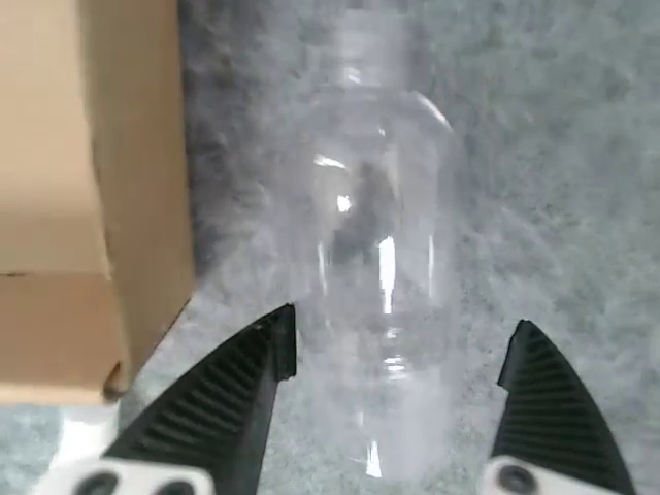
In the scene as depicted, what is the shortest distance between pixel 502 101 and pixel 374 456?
12.6cm

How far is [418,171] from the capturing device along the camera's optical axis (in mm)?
142

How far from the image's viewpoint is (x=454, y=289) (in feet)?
0.495

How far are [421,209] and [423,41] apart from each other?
0.160ft

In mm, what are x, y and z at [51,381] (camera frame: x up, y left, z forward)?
(-27, 59, 95)

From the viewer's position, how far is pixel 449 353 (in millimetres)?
156

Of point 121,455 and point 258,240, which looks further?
point 258,240

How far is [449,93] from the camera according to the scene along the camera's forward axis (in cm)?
13.7

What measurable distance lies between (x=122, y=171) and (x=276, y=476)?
12.3cm

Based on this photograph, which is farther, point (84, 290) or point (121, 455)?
point (84, 290)

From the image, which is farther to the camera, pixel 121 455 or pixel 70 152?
pixel 70 152

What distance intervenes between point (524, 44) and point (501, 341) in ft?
0.302

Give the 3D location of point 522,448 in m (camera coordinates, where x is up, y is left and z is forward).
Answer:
(-0.035, -0.032, 0.083)

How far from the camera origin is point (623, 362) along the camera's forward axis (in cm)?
15.7

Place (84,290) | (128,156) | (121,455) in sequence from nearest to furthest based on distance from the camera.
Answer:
(121,455) < (128,156) < (84,290)

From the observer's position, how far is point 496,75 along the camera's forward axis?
13.6cm

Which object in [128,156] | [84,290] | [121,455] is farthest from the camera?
[84,290]

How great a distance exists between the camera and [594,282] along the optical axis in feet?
0.493

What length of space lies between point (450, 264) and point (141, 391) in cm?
11.4

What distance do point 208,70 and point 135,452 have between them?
10.4 centimetres

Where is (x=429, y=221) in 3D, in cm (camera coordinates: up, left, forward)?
(0.9, -2.8, 14.6)

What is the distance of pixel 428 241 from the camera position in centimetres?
14.8

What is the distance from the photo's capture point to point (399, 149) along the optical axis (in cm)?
14.1
